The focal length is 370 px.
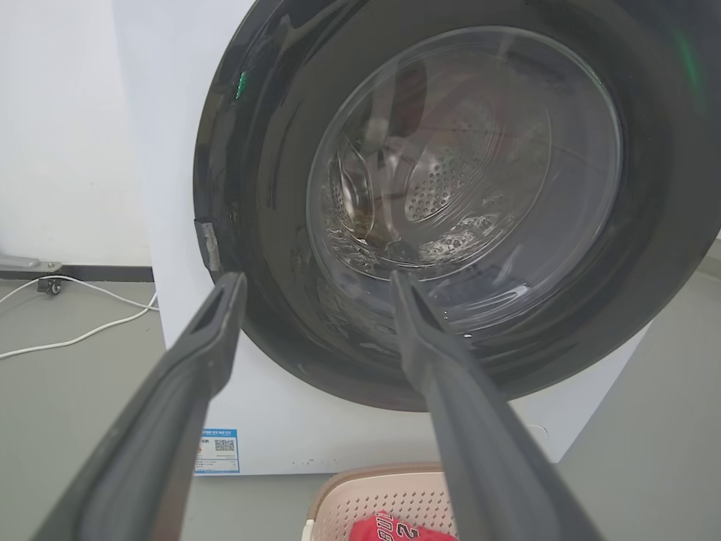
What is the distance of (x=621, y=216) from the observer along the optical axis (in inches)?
15.39

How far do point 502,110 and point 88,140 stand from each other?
0.94 m

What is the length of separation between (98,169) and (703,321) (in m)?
1.75

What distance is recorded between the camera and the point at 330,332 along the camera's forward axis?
0.41 m

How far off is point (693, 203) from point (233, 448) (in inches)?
24.83

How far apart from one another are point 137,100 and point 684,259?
21.56 inches

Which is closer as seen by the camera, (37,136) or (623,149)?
(623,149)

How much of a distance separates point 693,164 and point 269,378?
1.648 feet

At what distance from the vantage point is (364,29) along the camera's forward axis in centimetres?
27.7

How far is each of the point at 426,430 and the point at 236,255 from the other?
0.41 meters

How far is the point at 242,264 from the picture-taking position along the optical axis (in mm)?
348

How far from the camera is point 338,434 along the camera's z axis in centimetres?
55.3

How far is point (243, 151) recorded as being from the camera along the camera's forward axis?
0.30m

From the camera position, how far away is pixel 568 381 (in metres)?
0.56

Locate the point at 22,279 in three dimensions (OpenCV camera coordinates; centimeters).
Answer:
(-100.3, 2.8, 98.5)

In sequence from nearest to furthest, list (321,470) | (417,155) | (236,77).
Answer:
(236,77), (417,155), (321,470)

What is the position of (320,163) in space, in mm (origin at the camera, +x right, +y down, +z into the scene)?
(-38, -102, 346)

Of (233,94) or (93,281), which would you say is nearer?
(233,94)

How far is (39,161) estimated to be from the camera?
828 mm

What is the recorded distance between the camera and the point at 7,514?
499mm

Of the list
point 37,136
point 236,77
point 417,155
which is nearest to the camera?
point 236,77

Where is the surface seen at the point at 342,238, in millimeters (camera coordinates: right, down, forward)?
(-20, -36, 411)

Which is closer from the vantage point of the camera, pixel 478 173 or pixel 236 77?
pixel 236 77
